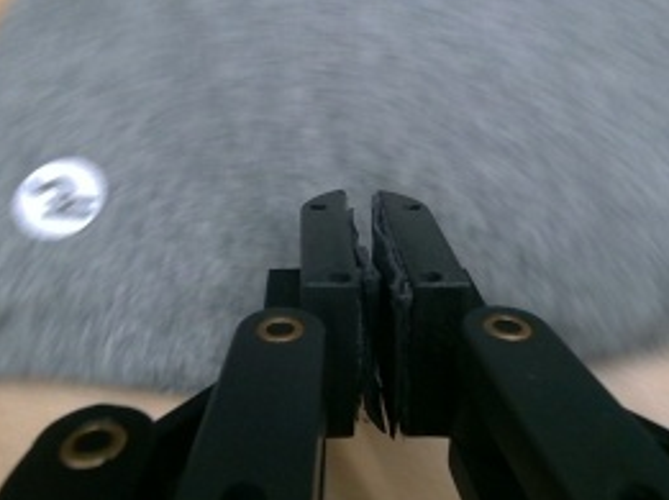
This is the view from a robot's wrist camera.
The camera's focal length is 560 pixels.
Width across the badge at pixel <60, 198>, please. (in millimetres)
To grasp the badge at pixel <60, 198>, the gripper must open about 20 mm.
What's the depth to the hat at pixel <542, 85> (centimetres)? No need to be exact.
In this image, the depth of the hat at pixel <542, 85> is roughly 13 cm.
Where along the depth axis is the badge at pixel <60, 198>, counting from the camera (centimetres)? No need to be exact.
Looking through the camera, the badge at pixel <60, 198> is about 12 cm away.
